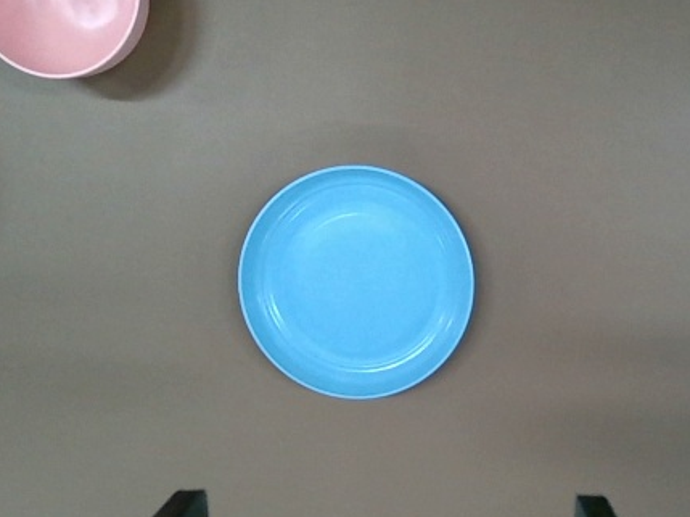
Q1. The blue plate at pixel (x=357, y=268) — how wide is it in reality?
A1. Close to 7.8 inches.

Q2. Quick one: depth of the blue plate at pixel (x=357, y=268)?
A2. Around 21.2 inches.

